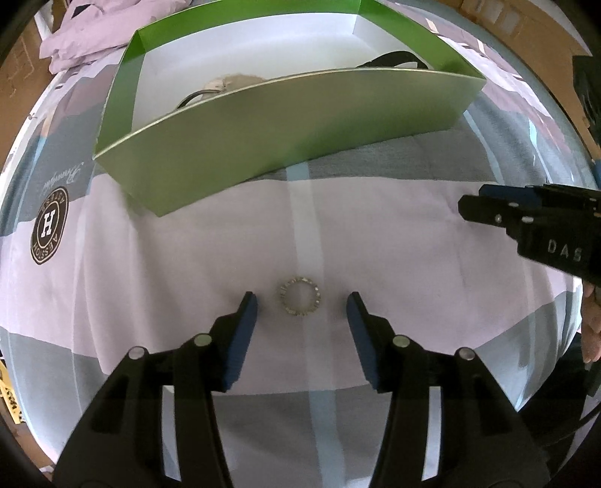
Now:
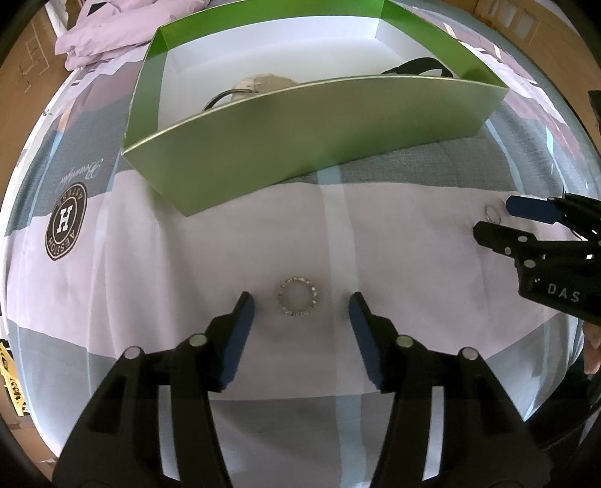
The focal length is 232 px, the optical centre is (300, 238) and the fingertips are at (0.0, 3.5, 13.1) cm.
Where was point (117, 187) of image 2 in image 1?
[94, 190]
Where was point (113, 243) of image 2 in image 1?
[91, 245]
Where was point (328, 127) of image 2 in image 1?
[295, 123]
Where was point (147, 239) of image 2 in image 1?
[121, 240]
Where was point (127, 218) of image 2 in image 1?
[103, 220]
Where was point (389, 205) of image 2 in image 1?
[358, 199]
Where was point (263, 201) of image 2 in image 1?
[230, 199]
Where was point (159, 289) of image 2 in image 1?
[133, 290]
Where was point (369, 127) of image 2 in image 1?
[338, 121]
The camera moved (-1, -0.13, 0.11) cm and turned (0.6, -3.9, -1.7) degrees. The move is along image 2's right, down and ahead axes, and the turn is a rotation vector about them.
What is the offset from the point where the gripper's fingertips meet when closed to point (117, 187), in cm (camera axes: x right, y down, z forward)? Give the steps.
Same point in image 1: (94, 190)
Lens distortion: too large to triangulate
Estimated depth ≈ 12.1 cm
Right of the camera ≈ -12.7 cm
Down from the camera ≈ -3.6 cm
Offset = (right, down, depth) - fingertips = (-12.7, -3.6, 12.1) - (0.0, 3.5, 13.1) = (-12.7, -7.1, -1.0) cm
Would closing now pinch that exact spot? no
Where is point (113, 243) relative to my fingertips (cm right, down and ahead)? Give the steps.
Same point in image 1: (91, 245)
Lens distortion: too large to triangulate
Estimated depth ≈ 11.2 cm
Right of the camera ≈ -11.9 cm
Down from the camera ≈ 0.3 cm
Offset = (right, down, depth) - fingertips = (-11.9, 0.3, 11.2) - (0.0, 3.5, 13.1) = (-11.9, -3.2, -1.9) cm
Would closing now pinch that exact spot? no
